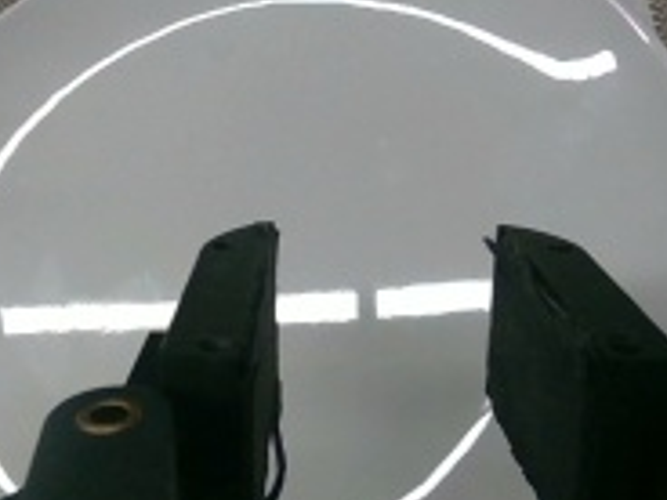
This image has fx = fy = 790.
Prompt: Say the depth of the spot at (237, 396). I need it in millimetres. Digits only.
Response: 71

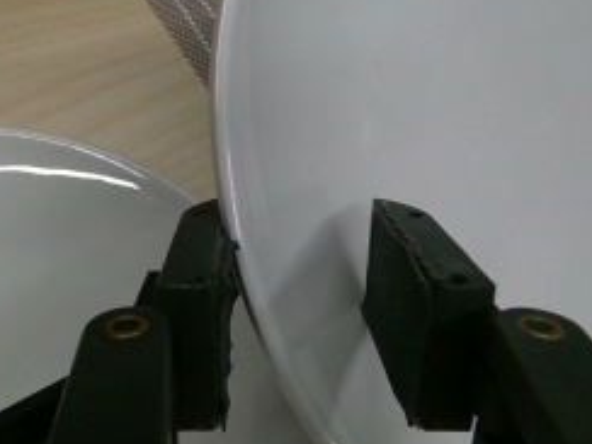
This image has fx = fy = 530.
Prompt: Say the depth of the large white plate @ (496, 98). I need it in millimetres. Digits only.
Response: 144

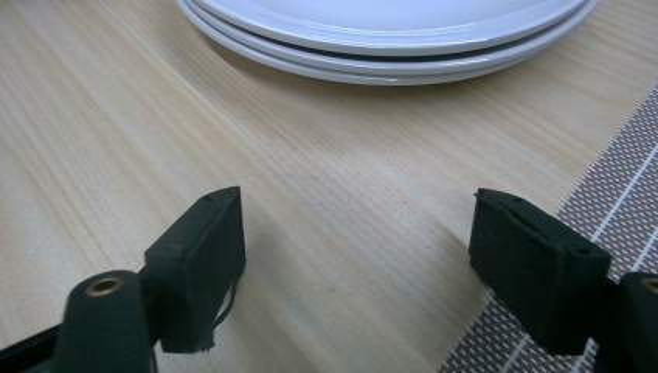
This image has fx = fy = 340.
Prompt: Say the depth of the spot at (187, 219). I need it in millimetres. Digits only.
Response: 70

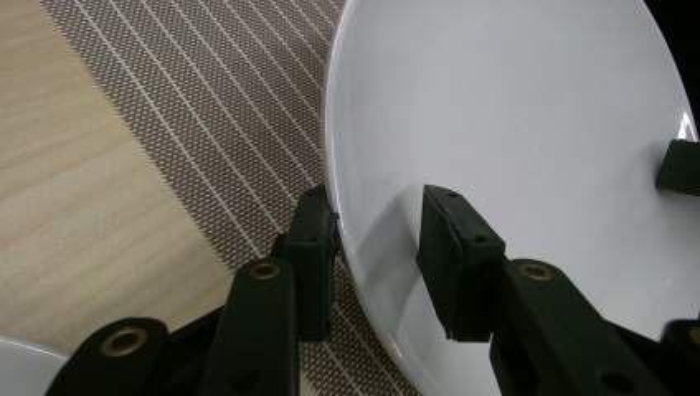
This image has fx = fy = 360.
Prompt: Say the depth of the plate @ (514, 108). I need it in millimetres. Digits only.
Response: 143

